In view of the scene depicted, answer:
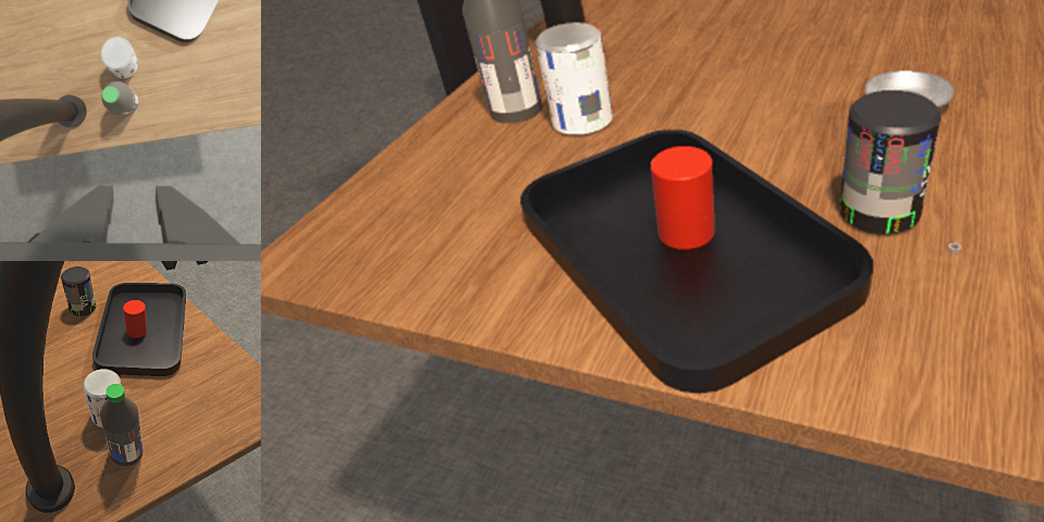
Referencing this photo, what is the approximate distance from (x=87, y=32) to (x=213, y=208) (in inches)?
44.41

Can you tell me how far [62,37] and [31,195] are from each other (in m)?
1.133

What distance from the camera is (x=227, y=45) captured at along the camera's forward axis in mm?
543

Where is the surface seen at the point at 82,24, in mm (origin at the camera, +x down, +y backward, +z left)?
(-294, -592, 133)

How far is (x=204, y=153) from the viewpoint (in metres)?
1.211

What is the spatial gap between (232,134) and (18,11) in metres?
1.117

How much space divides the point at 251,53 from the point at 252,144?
2.570ft

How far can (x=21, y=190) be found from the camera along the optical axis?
54.67 inches

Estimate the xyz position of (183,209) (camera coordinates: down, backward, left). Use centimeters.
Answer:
(4.0, -10.7, -2.7)

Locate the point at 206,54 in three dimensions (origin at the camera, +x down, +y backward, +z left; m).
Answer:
(-0.196, -0.551, -0.195)

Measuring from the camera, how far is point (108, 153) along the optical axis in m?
1.291

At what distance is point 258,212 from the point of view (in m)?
1.190

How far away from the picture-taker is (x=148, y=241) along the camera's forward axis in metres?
1.289

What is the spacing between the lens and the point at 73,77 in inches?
23.81

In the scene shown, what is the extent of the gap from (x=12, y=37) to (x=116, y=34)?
12.23 inches

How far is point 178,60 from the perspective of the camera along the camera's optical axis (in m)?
0.562

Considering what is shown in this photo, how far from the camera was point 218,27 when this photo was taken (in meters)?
0.543
